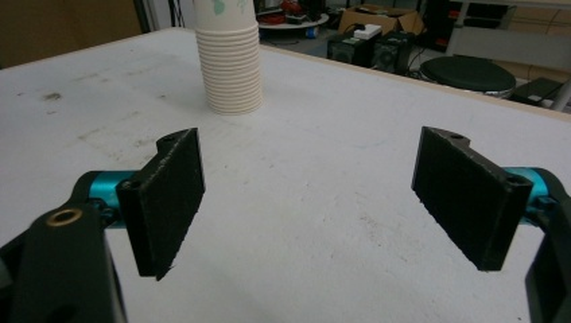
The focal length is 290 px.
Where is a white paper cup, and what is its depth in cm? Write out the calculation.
Location: (221, 15)
Edge pixels: (195, 15), (253, 15)
Apparent size = 253 - 195 = 58 px
Actual size ≈ 6.1 cm
Distance from the camera = focal length · actual size / apparent size = 290 · 6.1 / 58 = 30.5 cm
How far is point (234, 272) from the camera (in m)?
0.196
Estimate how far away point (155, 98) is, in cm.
40.3
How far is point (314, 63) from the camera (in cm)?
50.6
